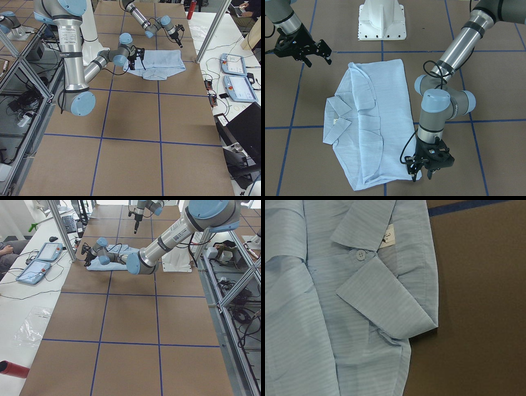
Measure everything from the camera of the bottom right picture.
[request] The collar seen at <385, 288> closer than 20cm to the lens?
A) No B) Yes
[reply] A
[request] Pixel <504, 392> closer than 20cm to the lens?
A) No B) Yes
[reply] A
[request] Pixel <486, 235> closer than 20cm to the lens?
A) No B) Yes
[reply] A
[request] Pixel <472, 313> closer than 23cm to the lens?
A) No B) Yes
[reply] A
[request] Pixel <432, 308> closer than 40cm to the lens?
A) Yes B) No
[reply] A
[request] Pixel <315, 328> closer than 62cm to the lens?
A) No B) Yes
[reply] B
